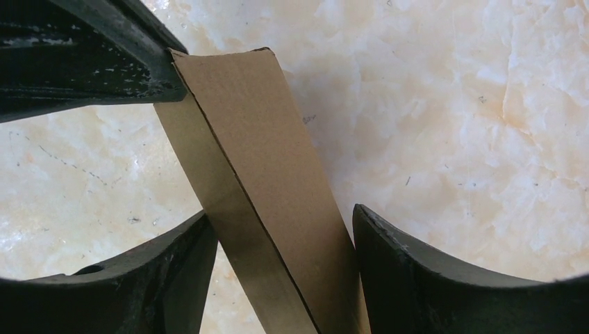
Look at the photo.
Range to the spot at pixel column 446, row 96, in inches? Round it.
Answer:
9
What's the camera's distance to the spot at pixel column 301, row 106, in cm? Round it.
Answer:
21
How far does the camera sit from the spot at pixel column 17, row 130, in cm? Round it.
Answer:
20
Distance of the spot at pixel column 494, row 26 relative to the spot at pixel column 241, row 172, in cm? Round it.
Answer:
23
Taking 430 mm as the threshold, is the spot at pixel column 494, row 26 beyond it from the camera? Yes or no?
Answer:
No
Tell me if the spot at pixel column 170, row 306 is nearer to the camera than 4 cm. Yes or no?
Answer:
No
